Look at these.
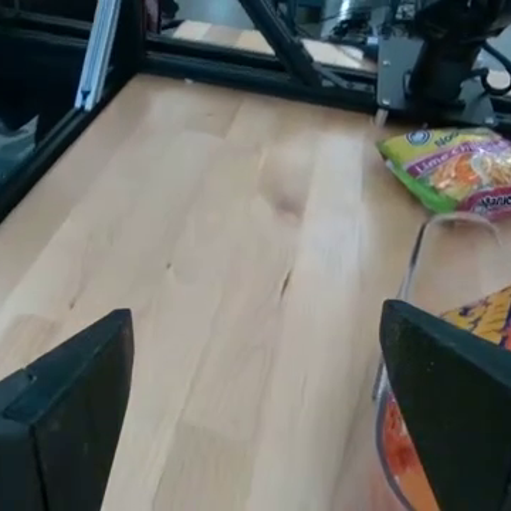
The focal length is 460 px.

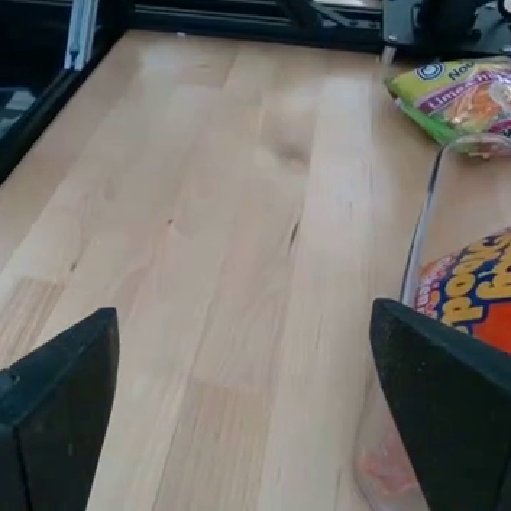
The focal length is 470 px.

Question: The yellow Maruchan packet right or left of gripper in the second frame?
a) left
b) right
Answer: b

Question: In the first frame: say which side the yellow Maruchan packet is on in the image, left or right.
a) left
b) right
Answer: b

